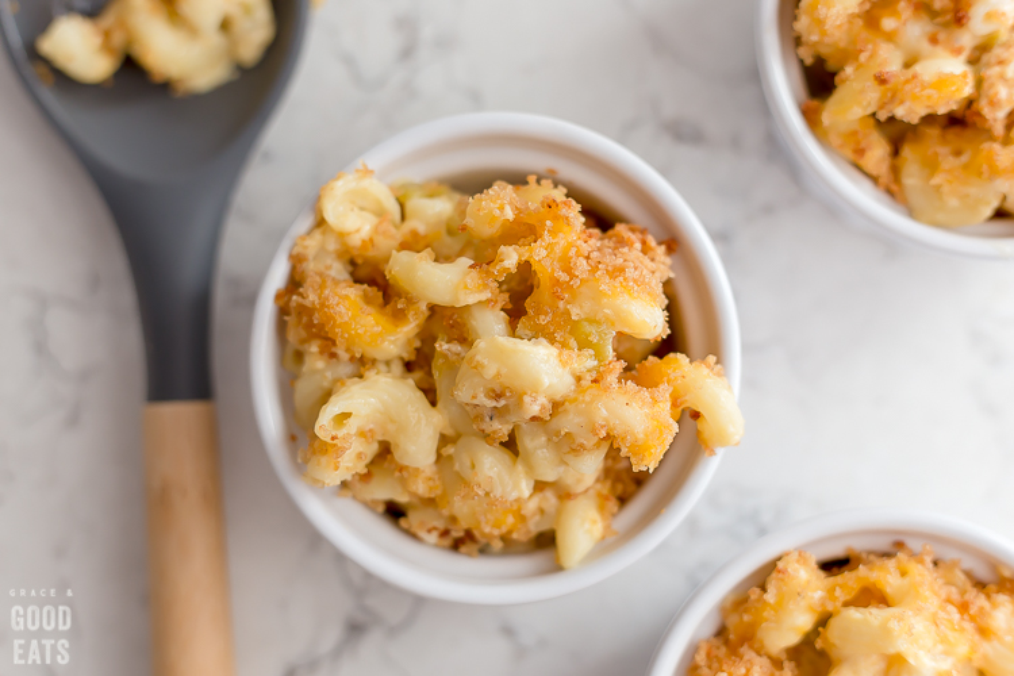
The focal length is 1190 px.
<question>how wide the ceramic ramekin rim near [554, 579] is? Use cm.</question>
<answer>Just about 9.7 cm.</answer>
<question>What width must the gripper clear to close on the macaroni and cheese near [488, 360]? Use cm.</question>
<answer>It's about 8.7 cm across.</answer>
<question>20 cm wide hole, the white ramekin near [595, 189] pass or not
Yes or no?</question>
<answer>yes</answer>
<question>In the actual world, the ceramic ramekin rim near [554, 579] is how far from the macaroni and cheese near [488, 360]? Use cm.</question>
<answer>Around 5.2 cm, point to point.</answer>
